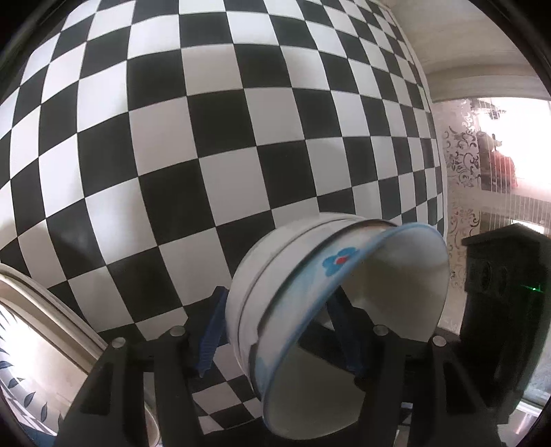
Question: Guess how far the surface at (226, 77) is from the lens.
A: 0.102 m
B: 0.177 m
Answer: A

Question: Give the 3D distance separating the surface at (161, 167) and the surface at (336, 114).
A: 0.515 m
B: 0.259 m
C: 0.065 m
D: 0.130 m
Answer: D

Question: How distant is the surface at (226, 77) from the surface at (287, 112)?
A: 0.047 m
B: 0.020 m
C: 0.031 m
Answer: A

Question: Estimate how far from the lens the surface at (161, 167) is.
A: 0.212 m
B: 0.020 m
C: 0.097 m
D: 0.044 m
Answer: C

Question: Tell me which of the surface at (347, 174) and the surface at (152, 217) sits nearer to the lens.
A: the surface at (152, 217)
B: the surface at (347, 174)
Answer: A

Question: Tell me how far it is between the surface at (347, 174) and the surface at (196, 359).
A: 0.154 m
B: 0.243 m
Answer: A

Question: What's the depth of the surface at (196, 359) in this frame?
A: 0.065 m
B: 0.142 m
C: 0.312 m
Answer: A

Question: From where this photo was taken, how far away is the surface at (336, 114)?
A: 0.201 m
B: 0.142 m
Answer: B

